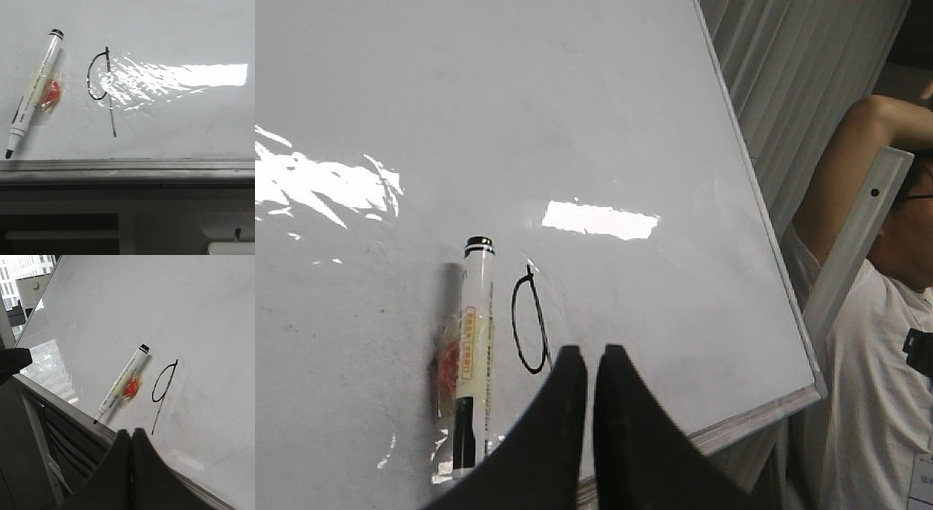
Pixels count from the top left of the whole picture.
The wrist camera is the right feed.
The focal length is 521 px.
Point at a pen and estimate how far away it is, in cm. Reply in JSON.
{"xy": [472, 339], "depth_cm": 23.6}
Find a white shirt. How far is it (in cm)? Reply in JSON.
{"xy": [879, 319], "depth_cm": 80.9}
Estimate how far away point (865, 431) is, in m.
0.798
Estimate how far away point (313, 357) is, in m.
0.202
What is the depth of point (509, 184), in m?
0.318
